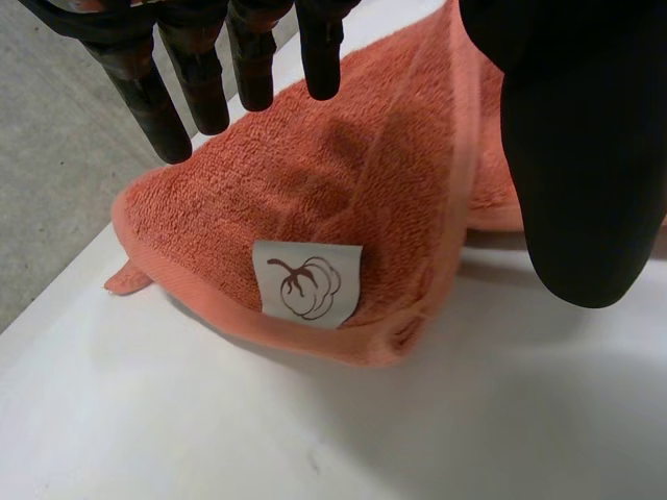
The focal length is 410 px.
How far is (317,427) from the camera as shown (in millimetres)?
153

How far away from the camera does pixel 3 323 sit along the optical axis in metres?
0.48

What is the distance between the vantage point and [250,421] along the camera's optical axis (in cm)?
16.7

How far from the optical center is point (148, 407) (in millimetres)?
201

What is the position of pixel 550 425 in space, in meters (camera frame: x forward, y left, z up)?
(0.121, -0.065, -0.052)

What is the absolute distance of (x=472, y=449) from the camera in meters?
0.13

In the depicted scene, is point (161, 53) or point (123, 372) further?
point (161, 53)

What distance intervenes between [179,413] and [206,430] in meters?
0.02

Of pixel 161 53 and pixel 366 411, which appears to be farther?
pixel 161 53

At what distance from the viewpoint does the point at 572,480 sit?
0.11 metres

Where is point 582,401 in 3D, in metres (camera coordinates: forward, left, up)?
(0.122, -0.075, -0.045)

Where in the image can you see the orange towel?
[344,186]

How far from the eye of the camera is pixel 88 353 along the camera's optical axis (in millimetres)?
269

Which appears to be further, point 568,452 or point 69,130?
point 69,130

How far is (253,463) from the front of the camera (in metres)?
0.15

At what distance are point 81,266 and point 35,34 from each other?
0.27 metres

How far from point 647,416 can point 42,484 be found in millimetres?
259

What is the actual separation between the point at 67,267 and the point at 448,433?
52.4 centimetres
